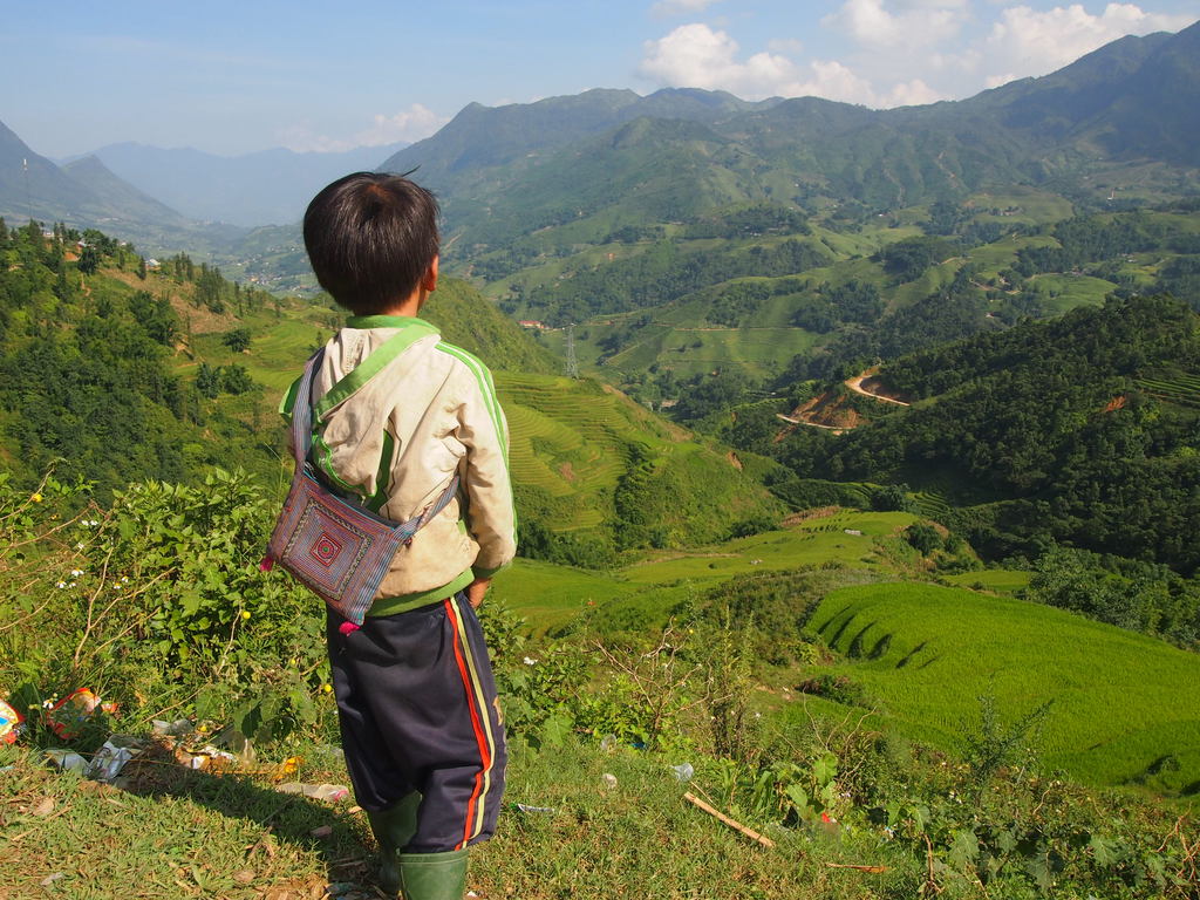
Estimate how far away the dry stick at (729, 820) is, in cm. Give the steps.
Edges: (683, 795), (773, 847)
Real span ≈ 41.1 cm
Span in pixels = √((773 - 683)² + (847 - 795)²) = 104 px
Focal length ≈ 710 px
Distance from the camera = focal length × real span / span in pixels = 710 × 41.1 / 104 = 280.6 cm
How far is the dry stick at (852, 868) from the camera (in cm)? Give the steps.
Edges: (825, 866), (886, 870)
Real span ≈ 23.1 cm
Span in pixels = √((886 - 825)² + (870 - 866)²) = 61 px
Distance from the camera = focal length × real span / span in pixels = 710 × 23.1 / 61 = 268.9 cm
